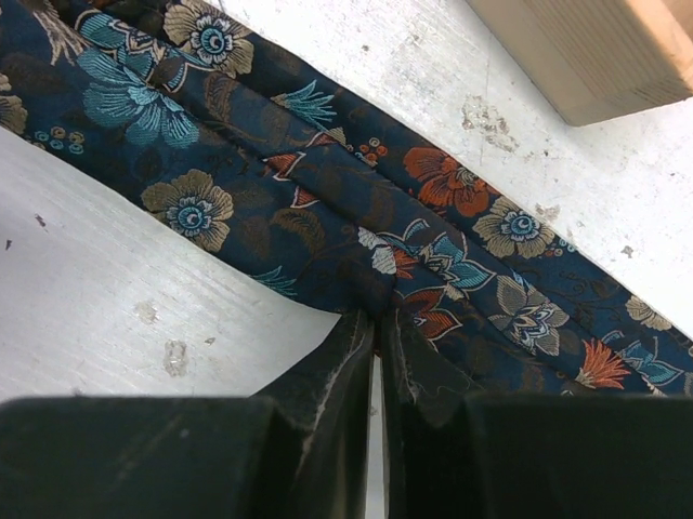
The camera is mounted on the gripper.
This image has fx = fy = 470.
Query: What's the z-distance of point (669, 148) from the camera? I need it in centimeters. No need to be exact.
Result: About 15 centimeters
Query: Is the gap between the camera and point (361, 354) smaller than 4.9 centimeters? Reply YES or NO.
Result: NO
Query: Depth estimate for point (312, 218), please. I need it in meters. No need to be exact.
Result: About 0.14 meters
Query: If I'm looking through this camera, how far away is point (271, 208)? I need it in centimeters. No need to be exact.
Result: About 14 centimeters
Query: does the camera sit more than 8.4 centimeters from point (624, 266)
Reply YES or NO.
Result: YES
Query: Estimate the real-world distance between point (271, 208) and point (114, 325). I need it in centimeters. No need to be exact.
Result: About 6 centimeters
